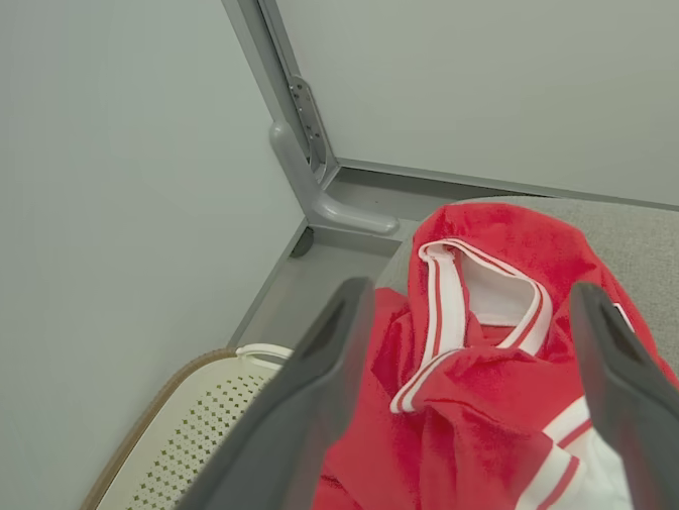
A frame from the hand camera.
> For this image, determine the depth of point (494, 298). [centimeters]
~27.8 cm
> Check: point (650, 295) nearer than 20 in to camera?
yes
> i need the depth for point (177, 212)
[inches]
~24.1 in
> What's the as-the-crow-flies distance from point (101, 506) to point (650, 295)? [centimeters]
~55.6 cm
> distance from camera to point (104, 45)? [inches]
~19.6 in
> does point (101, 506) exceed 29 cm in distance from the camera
yes
